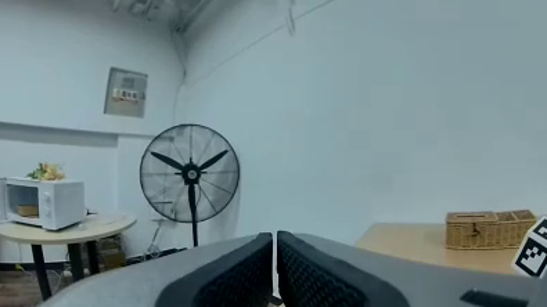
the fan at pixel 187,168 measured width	29.7 in.
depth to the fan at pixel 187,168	59.4 in.
